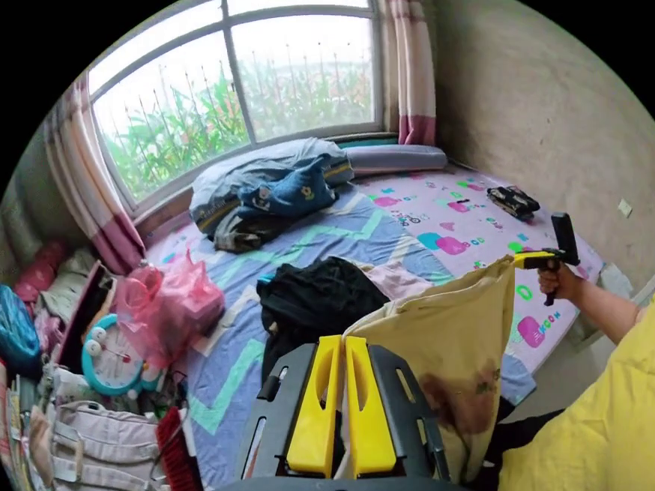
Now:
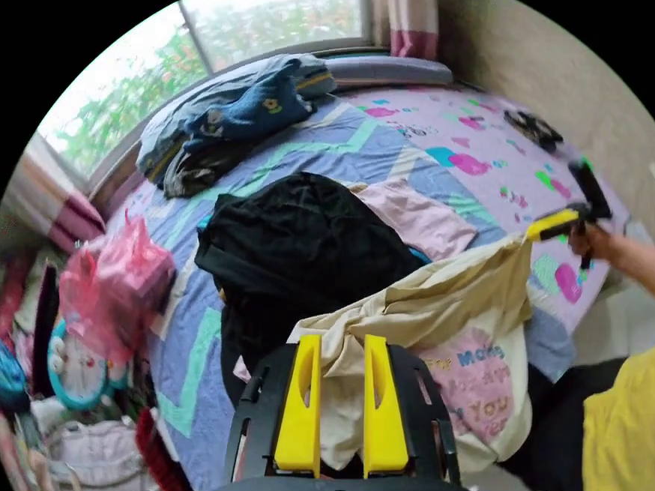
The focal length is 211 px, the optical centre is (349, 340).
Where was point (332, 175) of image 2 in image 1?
[349, 257]
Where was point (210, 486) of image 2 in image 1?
[221, 479]
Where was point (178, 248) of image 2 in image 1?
[228, 291]
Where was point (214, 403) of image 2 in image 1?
[245, 407]
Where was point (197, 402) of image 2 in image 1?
[229, 406]
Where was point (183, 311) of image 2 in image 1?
[228, 338]
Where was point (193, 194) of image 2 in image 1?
[241, 252]
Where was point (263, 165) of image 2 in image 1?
[299, 241]
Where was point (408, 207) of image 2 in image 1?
[401, 282]
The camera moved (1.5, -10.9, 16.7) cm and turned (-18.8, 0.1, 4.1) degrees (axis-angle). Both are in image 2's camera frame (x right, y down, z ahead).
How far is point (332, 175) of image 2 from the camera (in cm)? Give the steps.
Same point in image 1: (349, 257)
Lens distortion: too large to triangulate
Depth by eye ~ 46.9 cm
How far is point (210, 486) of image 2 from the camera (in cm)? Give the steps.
Same point in image 1: (221, 479)
Lens distortion: too large to triangulate
Depth by eye ~ 36.1 cm
